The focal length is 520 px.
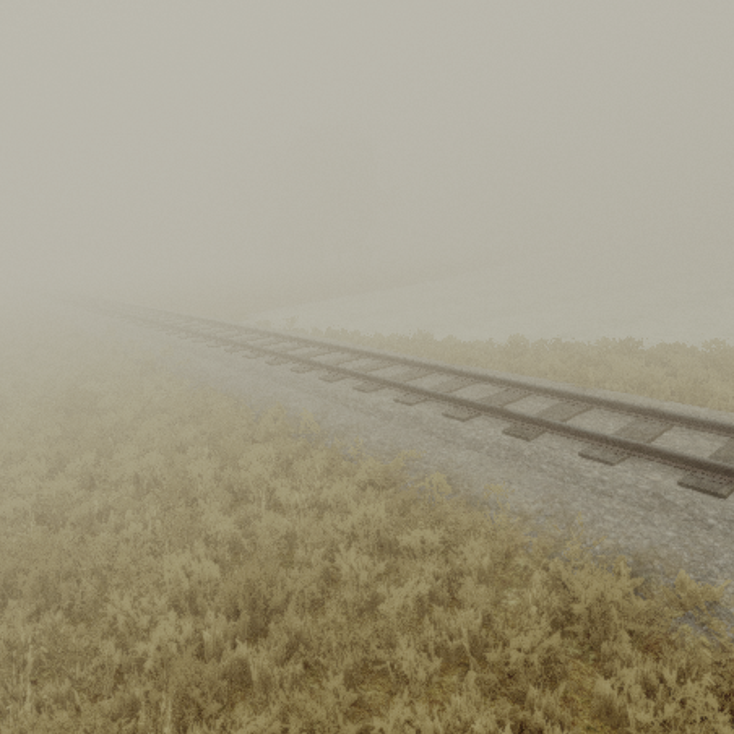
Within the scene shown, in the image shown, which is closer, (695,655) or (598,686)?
(598,686)

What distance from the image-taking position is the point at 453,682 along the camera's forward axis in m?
5.02

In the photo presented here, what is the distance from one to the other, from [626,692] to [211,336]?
15061 mm

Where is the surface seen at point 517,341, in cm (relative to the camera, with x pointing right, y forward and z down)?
(446, 1618, -84)

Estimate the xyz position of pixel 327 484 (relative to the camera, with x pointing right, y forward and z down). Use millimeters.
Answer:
(-621, 7832, 1685)

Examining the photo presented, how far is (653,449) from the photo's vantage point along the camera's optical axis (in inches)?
293

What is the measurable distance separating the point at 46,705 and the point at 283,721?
199 cm

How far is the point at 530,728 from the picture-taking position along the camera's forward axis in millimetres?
4451

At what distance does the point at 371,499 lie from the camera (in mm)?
7344

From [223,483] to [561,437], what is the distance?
5212 millimetres

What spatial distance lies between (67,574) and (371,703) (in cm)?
373

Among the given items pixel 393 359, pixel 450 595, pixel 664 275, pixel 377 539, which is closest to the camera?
pixel 450 595

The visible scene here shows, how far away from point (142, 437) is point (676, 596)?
855cm

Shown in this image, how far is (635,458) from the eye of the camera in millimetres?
7655

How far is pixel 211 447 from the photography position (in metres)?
9.75

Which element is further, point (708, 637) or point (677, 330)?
point (677, 330)

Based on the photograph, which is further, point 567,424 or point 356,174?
point 356,174

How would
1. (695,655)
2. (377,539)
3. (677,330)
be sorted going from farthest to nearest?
(677,330) > (377,539) > (695,655)

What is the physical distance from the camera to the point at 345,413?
1031 centimetres

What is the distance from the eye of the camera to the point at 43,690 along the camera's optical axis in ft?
14.8

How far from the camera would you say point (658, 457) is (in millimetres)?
7452

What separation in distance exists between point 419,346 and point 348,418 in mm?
7144
